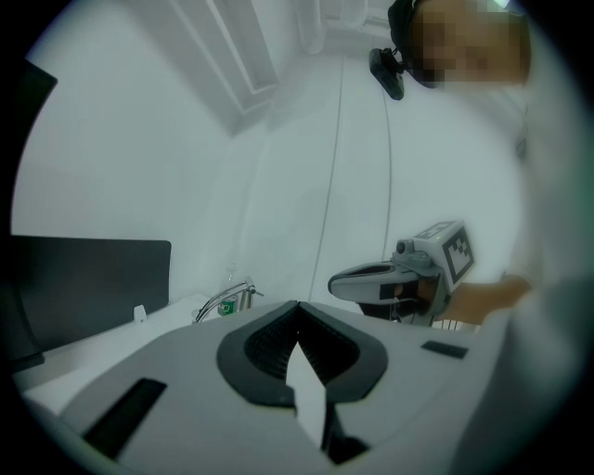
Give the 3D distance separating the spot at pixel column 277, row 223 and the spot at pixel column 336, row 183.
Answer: 33.4 cm
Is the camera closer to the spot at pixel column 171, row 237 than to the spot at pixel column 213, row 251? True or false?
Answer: true
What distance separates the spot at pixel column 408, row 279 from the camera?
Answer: 13.3 cm
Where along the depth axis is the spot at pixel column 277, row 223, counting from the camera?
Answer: 64.2 cm
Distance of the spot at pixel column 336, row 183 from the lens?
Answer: 61.4 cm
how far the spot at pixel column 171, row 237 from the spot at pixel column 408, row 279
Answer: 64.1 cm
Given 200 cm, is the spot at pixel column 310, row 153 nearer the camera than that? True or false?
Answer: true
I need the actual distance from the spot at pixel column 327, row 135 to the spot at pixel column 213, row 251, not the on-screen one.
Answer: 81.9 cm
